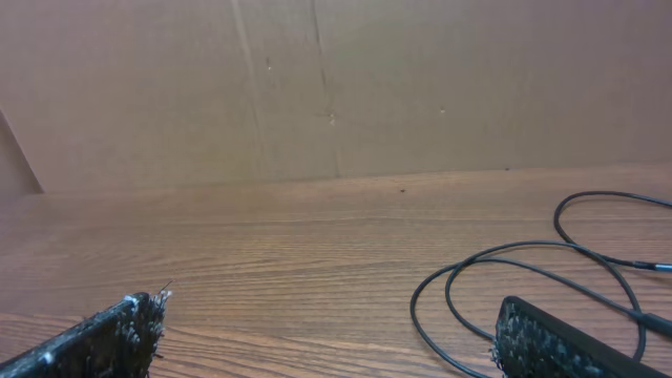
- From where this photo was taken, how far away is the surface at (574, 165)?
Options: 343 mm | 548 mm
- 548 mm
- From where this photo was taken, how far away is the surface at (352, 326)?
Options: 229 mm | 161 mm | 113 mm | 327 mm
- 327 mm
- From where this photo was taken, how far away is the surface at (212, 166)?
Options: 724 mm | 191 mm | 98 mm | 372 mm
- 724 mm
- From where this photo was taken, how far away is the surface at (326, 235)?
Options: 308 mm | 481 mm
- 481 mm
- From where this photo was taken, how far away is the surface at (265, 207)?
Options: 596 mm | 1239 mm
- 596 mm
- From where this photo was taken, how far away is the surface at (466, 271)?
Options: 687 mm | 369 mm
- 369 mm
